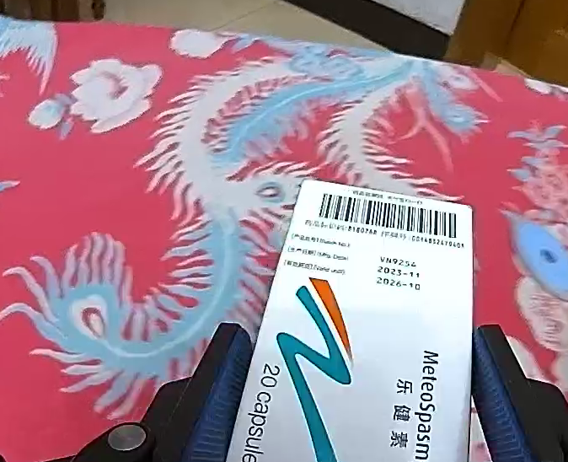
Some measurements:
Please determine how far apart point 135,332 and the white capsule box at 368,367 are. Report lengths in mm. Use a full sentence.
Taking depth into account, point 135,332 and the white capsule box at 368,367 are 123 millimeters apart.
What distance is the white capsule box at 368,367 from the camera at, in mm? Use a full sentence.
The depth of the white capsule box at 368,367 is 110 millimeters.
Checking: how far is point 389,8 from my camera right now, in mm? Use a full sentence.
From the lens, point 389,8 is about 1374 millimeters away.
